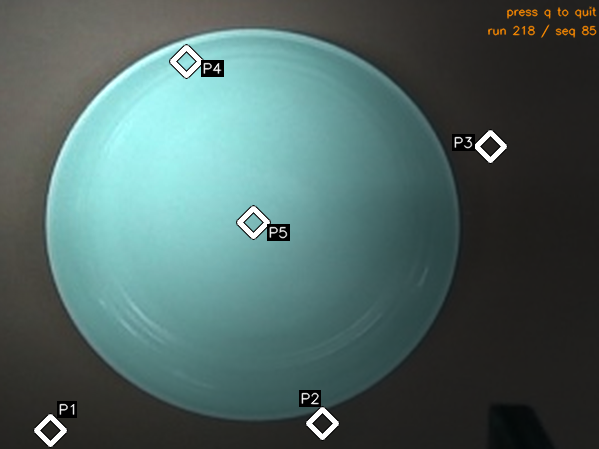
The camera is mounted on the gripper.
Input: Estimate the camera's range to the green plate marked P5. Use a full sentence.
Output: Measured from the camera, the green plate marked P5 is 44.3 centimetres away.
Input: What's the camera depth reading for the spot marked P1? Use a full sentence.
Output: The z-distance from the camera to the spot marked P1 is 48.8 centimetres.
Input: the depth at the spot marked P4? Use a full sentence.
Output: From the viewpoint of this photo, the spot marked P4 is 40.3 centimetres away.
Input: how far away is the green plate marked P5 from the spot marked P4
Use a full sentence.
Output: Between the spot marked P4 and the green plate marked P5, the distance is 9.0 centimetres.
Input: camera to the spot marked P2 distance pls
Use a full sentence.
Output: The camera sees the spot marked P2 at a depth of 48.5 centimetres.
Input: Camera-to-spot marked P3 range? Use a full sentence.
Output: The camera depth at the spot marked P3 is 43.2 centimetres.
